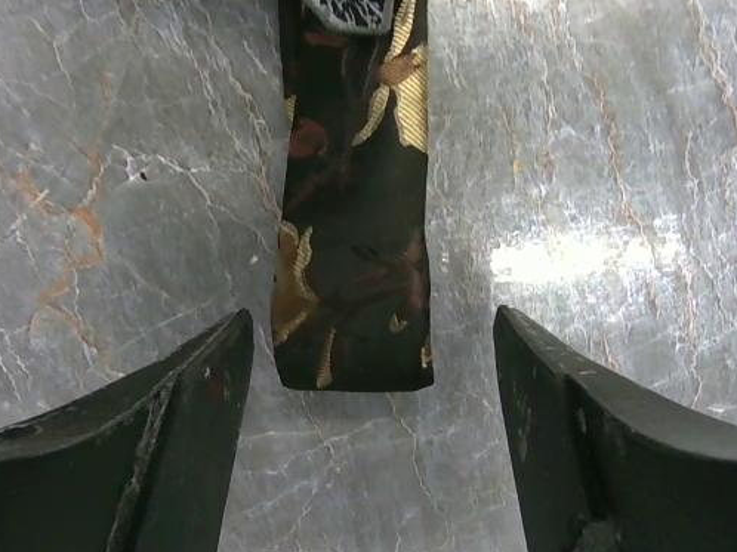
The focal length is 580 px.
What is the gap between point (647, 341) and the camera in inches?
6.51

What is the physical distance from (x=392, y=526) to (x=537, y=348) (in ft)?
0.312

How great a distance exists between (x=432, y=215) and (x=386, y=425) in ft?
0.207

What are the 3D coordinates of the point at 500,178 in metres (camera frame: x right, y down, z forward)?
(0.035, -0.026, 0.154)

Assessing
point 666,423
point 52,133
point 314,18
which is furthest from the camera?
point 52,133

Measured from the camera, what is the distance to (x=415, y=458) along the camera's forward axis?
0.174 m

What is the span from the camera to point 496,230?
0.516 ft

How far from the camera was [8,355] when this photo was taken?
6.52 inches

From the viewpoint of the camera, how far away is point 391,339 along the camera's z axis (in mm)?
122

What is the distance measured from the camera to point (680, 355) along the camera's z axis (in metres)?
0.166

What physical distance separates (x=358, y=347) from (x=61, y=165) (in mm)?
95

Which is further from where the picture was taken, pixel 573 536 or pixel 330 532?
pixel 330 532

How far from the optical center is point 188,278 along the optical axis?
16.0 cm

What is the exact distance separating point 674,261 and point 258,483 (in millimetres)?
136

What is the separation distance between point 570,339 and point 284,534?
0.342ft

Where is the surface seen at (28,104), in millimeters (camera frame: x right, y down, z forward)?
(-88, -44, 149)

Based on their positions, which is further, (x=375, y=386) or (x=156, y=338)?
(x=156, y=338)

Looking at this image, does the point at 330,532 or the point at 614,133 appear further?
the point at 330,532

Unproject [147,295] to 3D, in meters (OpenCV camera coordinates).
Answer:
(-0.061, 0.005, 0.161)

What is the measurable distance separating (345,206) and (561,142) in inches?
2.62

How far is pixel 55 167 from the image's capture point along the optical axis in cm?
15.3

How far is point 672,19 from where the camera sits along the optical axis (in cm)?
14.3

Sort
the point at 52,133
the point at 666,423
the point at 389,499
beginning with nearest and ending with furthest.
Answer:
the point at 666,423, the point at 52,133, the point at 389,499
